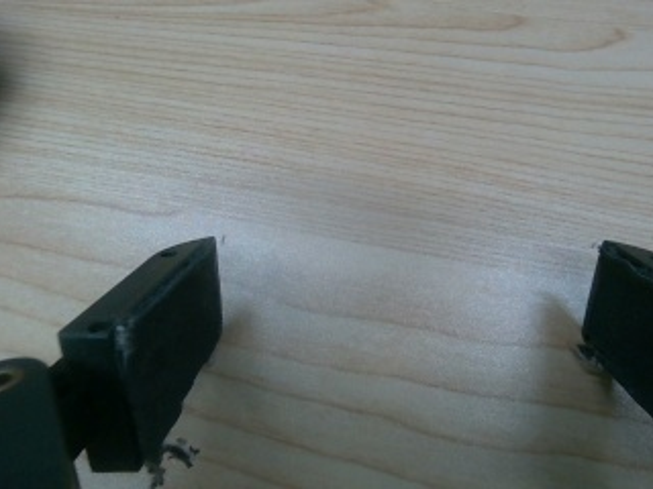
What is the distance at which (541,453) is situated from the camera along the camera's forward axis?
86 millimetres

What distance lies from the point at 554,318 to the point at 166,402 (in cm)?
8.2

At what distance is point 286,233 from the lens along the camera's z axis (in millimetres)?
114

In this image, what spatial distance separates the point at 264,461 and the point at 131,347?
0.042m

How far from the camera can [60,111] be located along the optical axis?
0.139 metres

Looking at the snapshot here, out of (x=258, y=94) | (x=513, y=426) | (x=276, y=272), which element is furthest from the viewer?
(x=258, y=94)

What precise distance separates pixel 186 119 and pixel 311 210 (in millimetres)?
50

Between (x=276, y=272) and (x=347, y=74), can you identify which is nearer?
(x=276, y=272)

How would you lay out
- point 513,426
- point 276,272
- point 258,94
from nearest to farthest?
point 513,426 < point 276,272 < point 258,94

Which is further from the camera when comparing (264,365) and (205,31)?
(205,31)

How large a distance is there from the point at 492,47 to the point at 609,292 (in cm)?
9.9

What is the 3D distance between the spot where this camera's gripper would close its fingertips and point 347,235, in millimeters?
14

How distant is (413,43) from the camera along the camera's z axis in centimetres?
14.5

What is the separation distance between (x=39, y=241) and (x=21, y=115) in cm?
4.7

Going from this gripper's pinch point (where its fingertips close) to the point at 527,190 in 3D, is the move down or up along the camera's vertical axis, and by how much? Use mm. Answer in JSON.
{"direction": "up", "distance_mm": 21}

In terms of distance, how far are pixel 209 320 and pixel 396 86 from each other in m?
0.091

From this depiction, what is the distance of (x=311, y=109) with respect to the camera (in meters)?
0.133

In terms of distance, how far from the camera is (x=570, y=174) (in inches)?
4.60

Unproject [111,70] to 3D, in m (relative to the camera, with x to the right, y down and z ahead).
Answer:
(-0.068, -0.056, 0.146)

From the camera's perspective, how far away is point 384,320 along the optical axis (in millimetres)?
101

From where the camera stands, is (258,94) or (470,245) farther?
(258,94)

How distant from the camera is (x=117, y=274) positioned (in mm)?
111

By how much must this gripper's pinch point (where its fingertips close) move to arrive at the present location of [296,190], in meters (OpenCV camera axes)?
(-0.025, -0.021, 0.008)

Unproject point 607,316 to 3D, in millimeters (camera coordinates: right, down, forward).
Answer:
(52, 13, 78)

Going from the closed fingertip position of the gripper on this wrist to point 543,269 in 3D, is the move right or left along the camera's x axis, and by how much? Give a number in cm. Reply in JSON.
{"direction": "right", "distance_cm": 3.6}

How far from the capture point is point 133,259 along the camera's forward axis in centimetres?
11.3

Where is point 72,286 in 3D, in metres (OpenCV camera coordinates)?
(-0.060, 0.010, 0.110)
